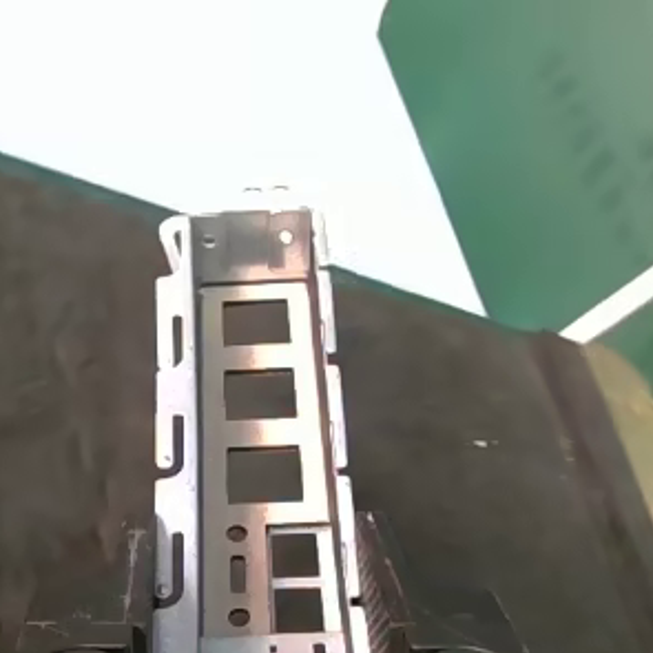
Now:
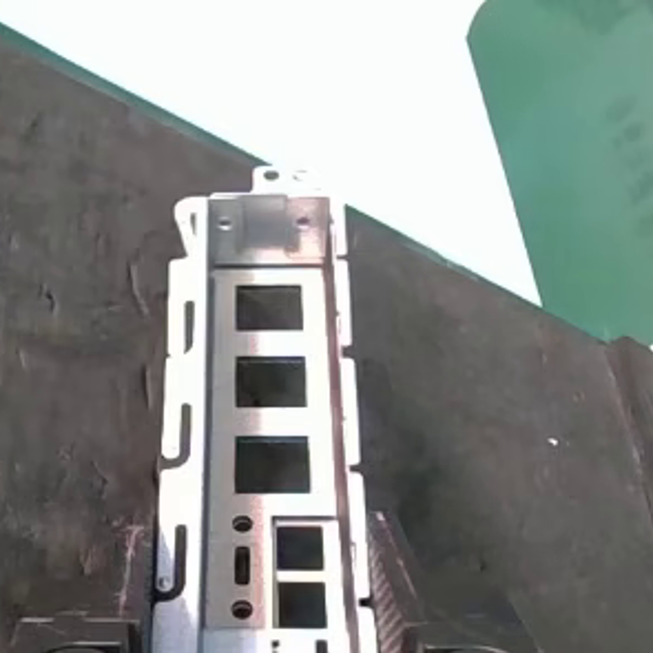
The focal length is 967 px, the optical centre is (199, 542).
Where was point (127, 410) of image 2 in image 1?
[65, 477]
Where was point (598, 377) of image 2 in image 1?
[520, 372]
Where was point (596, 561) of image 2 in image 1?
[533, 553]
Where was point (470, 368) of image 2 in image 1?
[394, 384]
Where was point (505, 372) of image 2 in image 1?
[430, 383]
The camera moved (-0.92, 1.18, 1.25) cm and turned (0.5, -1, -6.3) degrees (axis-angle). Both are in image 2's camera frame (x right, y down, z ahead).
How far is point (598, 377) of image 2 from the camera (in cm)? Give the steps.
Match in image 1: (520, 372)
Lens distortion: small
Without the rotation = (520, 372) rotated by (-0.5, 1, 6.3) degrees = (555, 417)
Parallax in x = 555 − 598 = -43 px
Pixels from centre = 555 − 199 = 356 px
Depth = (focal length × move right − pixels from centre × move ahead) / parallax = (967 × (-0.92) − 356 × 1.25) / (-43) = (-889.64 − 445) / (-43) = -1334.64 / (-43) = 31.0 cm
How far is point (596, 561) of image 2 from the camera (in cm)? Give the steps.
Match in image 1: (533, 553)
Lens distortion: small
Without the rotation = (533, 553) rotated by (-0.5, 1, 6.3) degrees = (548, 599)
Parallax in x = 548 − 596 = -48 px
Pixels from centre = 548 − 199 = 349 px
Depth = (focal length × move right − pixels from centre × move ahead) / parallax = (967 × (-0.92) − 349 × 1.25) / (-48) = (-889.64 − 436.25) / (-48) = -1325.89 / (-48) = 27.6 cm
